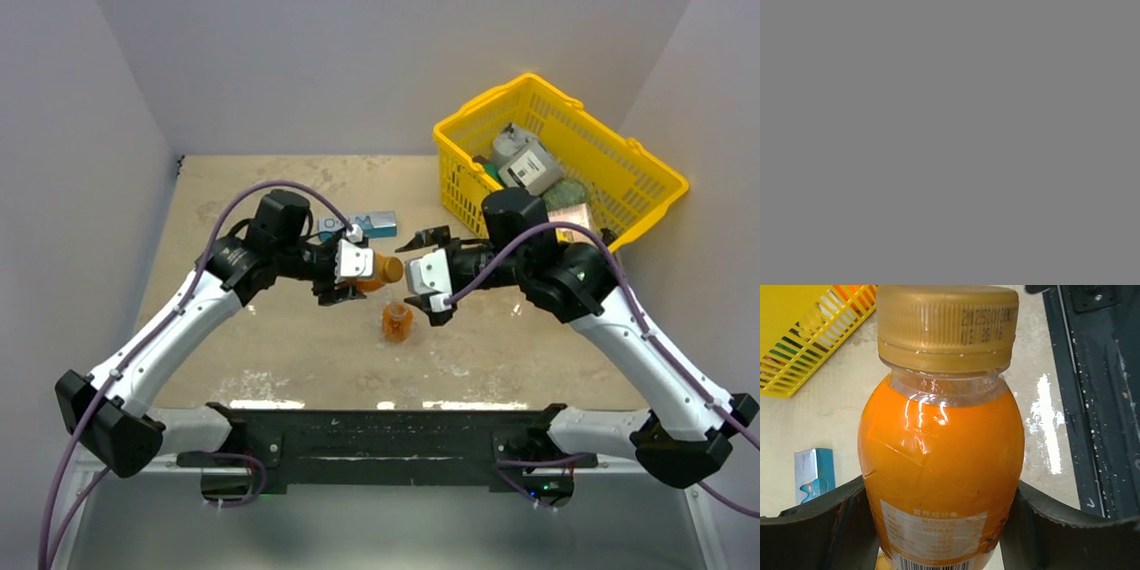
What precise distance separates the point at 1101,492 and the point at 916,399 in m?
0.375

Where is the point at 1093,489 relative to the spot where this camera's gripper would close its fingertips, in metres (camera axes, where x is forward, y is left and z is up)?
(0.199, -0.219, -0.067)

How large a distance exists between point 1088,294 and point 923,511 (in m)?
0.465

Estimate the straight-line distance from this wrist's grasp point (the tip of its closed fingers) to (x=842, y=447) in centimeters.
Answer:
36.1

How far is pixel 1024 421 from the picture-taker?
383mm

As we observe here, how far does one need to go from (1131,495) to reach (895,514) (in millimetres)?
380

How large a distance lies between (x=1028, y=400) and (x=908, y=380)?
0.351 meters

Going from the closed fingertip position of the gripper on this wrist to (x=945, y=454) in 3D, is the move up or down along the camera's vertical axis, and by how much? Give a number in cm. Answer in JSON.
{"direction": "up", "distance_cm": 1.7}

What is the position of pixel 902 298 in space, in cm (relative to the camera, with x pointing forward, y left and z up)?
(5.4, 1.2, 3.1)

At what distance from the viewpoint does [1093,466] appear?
0.351m

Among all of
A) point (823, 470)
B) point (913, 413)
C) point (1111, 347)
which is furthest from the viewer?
point (823, 470)

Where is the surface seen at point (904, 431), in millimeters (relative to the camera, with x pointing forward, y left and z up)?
(66, 14, -1)

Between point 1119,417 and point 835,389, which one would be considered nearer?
point 1119,417

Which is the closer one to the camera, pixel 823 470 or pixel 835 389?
pixel 823 470

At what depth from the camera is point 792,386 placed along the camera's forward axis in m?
0.465

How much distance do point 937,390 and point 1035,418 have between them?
1.128ft

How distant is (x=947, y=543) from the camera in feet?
0.265

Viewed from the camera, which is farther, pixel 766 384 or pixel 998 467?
pixel 766 384

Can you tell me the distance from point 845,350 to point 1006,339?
50.1 centimetres

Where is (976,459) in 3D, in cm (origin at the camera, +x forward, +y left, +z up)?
(6.8, -0.7, -0.9)

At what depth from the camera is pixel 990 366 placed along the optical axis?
0.064 meters

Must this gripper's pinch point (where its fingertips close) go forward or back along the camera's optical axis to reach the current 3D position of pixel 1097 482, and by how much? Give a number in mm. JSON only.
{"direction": "forward", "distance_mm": 198}

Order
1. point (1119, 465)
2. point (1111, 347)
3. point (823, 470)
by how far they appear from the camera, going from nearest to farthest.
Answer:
point (1119, 465) → point (1111, 347) → point (823, 470)

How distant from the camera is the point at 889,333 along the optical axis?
0.202 ft

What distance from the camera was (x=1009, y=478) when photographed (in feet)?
0.258

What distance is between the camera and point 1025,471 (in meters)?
0.370

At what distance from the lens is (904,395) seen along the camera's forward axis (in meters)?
0.068
